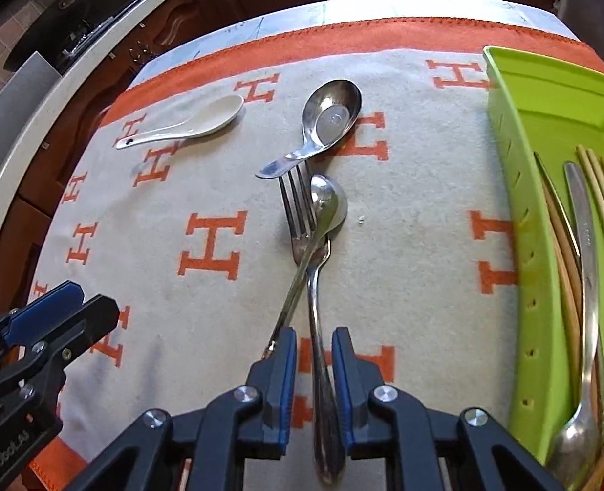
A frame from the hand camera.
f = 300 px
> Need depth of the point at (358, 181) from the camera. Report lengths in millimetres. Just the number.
166
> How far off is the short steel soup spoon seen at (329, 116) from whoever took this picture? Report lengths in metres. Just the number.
0.193
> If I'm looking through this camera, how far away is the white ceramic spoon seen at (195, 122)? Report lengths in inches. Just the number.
9.3
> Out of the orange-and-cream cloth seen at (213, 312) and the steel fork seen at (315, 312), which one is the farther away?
orange-and-cream cloth
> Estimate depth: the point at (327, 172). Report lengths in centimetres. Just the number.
17.5
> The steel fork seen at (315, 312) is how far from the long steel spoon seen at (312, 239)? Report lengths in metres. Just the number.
0.037
